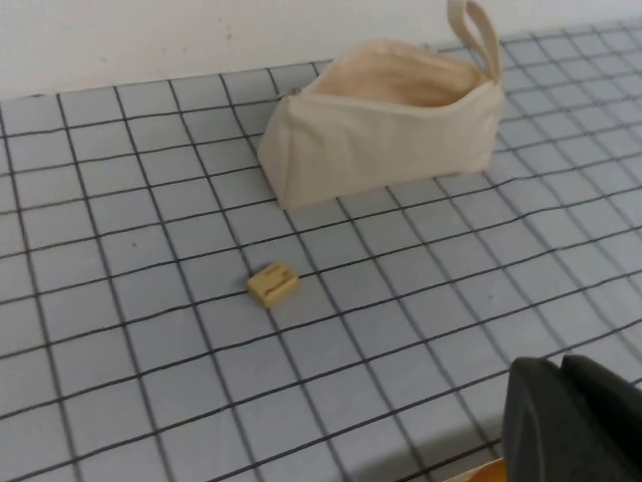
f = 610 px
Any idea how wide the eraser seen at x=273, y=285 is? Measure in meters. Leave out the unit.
0.03
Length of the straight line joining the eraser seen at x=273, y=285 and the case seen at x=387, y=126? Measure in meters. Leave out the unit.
0.15
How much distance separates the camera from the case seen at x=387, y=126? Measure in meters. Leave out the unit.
0.46
